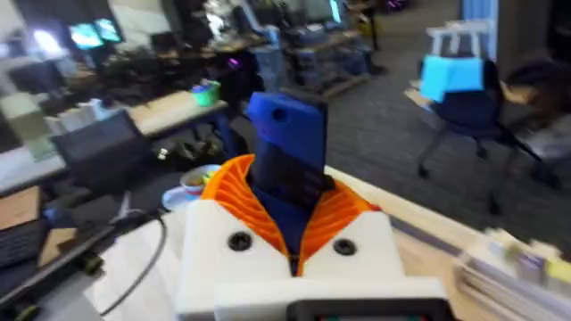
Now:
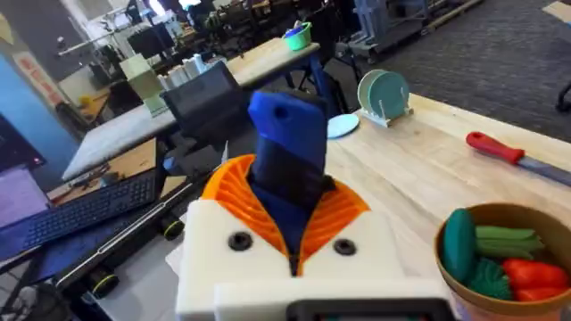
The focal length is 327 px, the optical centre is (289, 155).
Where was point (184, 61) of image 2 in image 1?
[80, 104]
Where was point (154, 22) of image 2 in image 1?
[43, 58]
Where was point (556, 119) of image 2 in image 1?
[418, 183]
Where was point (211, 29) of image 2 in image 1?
[112, 73]
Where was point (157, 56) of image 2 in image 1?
[44, 95]
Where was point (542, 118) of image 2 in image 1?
[407, 179]
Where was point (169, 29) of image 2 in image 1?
[59, 68]
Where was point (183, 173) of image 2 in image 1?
[73, 225]
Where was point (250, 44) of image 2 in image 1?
[155, 93]
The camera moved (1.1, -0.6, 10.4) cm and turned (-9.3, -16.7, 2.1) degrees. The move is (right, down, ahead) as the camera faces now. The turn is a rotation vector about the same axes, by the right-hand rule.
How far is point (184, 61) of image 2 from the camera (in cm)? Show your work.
In image 1: (80, 104)
Lens distortion: small
Without the rotation = (80, 104) rotated by (9.3, 16.7, -2.1) degrees = (189, 63)
Shift in x = 189 − 184 = 5 px, too small to triangulate
Depth by eye ≈ 235.6 cm
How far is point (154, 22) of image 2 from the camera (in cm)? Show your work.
In image 1: (43, 58)
Lens distortion: small
Without the rotation = (43, 58) rotated by (9.3, 16.7, -2.1) degrees = (156, 24)
Shift in x = 156 − 154 = 2 px, too small to triangulate
Depth by eye ≈ 493.1 cm
